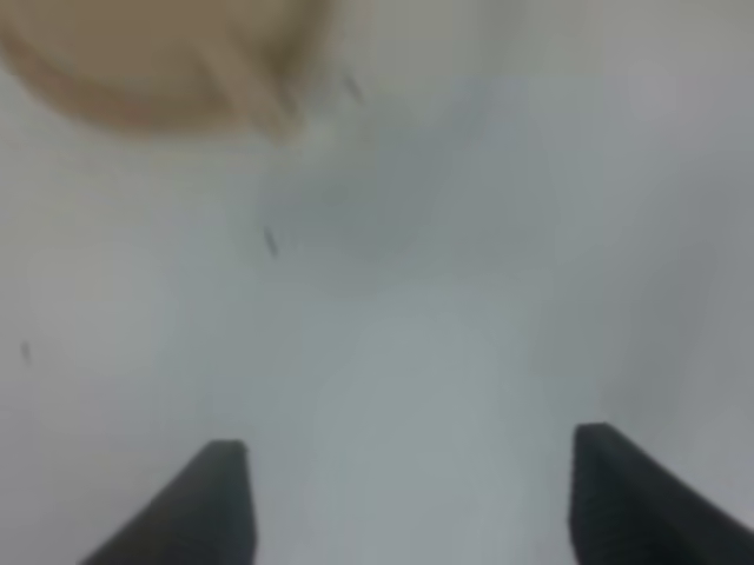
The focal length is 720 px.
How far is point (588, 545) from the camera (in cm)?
11.0
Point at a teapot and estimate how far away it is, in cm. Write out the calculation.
Pixel: (165, 58)
Opposite edges: (10, 69), (310, 69)
Apparent size = 310 - 10 = 300 px
Real size ≈ 9.2 cm
Distance from the camera = focal length × real size / apparent size = 720 × 9.2 / 300 = 22.1 cm
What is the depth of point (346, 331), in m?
0.249
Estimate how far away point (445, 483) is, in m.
0.260
